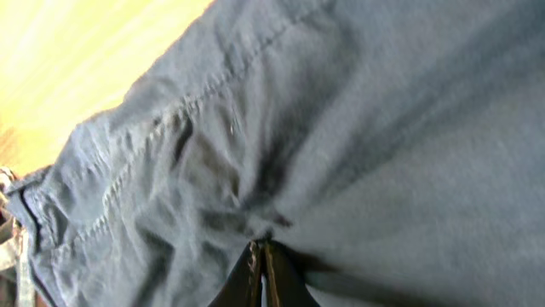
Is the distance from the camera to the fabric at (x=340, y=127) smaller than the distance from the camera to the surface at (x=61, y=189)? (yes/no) yes
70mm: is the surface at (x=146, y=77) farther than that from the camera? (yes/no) yes
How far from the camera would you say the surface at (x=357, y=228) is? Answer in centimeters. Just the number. 8.5
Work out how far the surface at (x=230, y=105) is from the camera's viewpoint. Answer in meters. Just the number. 0.115
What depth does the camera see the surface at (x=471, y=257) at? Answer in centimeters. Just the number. 6.9
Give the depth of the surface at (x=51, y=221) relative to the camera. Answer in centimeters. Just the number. 23.9
